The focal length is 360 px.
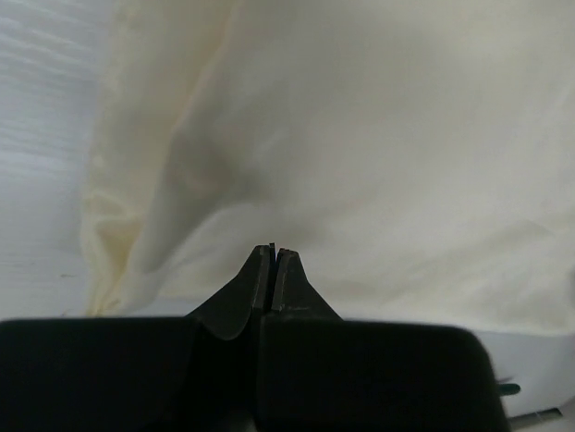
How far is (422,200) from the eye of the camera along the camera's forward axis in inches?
7.79

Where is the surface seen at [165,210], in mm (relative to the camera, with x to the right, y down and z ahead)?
(-50, -2, 149)

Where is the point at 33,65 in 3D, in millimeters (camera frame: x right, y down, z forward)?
(-75, -45, 107)

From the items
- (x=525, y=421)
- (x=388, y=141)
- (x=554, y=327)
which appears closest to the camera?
(x=388, y=141)

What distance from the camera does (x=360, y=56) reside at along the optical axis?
0.139m

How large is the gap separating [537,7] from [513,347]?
348 mm

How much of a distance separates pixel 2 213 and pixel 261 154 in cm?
9.8

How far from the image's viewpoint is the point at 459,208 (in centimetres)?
21.2

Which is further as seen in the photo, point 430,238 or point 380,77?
point 430,238

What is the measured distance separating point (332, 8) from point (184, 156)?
0.075m

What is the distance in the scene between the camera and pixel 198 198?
0.152m

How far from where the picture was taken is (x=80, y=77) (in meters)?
0.112

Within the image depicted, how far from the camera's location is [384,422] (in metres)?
0.028

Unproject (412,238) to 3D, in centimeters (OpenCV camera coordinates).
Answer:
(7.4, 1.3, 21.5)

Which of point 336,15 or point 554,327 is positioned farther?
point 554,327

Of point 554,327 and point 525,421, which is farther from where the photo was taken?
point 525,421

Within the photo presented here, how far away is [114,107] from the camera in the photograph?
12.2 cm

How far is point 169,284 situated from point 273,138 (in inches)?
3.38

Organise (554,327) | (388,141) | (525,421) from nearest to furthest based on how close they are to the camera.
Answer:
1. (388,141)
2. (554,327)
3. (525,421)

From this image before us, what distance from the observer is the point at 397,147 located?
0.560 ft

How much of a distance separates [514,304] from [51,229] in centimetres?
34.1

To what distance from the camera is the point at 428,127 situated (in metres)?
0.169

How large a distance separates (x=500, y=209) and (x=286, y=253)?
0.161 metres
